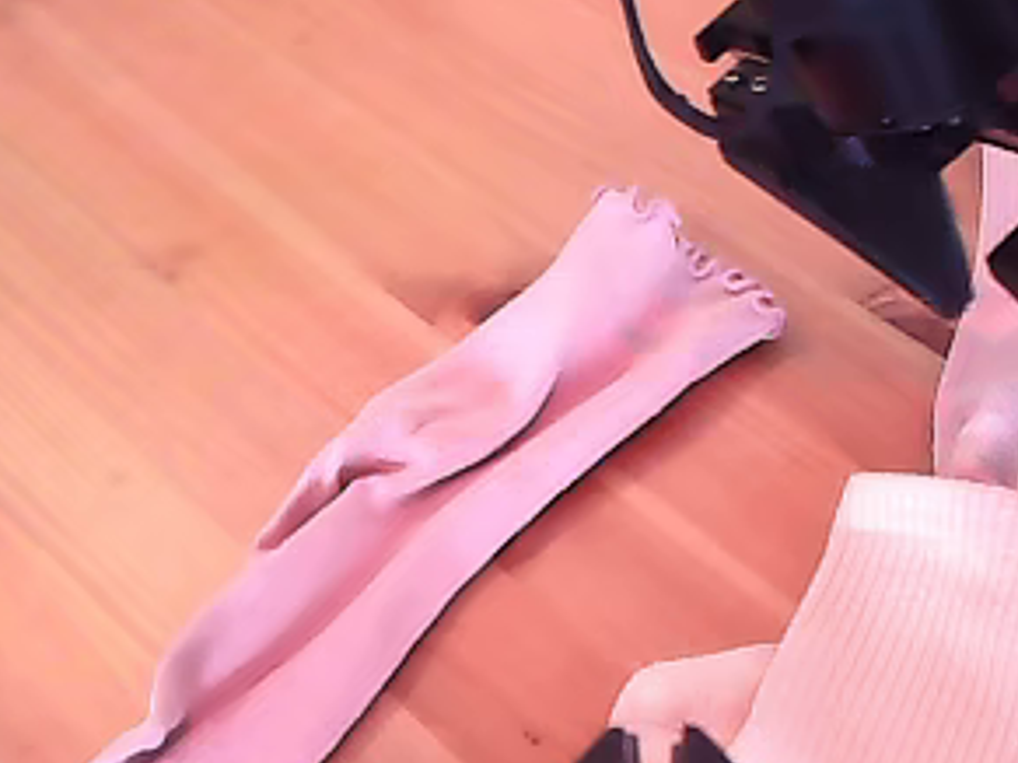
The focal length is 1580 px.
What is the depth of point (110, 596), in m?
0.456
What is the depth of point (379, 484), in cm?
45.3
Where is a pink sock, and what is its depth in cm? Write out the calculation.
Position in the image: (460, 453)
Endpoints: (319, 457), (452, 595)
Span in the image = √((452 - 319)² + (595 - 457)²) = 192 px
Real span ≈ 5.6 cm
Depth = focal length × real span / span in the image = 1580 × 5.6 / 192 = 46.1 cm
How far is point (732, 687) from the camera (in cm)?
40.0
